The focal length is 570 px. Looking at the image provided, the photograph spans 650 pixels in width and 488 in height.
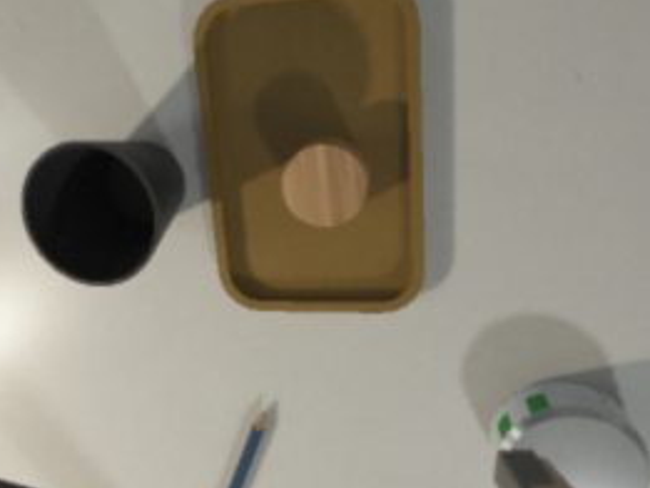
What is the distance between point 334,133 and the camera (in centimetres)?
35.6

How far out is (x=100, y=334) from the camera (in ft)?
1.397

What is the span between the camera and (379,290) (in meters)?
0.389

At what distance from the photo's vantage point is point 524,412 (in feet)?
1.254

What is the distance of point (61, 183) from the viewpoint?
0.331m

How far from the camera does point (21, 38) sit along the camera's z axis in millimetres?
354

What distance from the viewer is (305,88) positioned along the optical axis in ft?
1.143

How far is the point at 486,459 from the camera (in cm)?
42.6
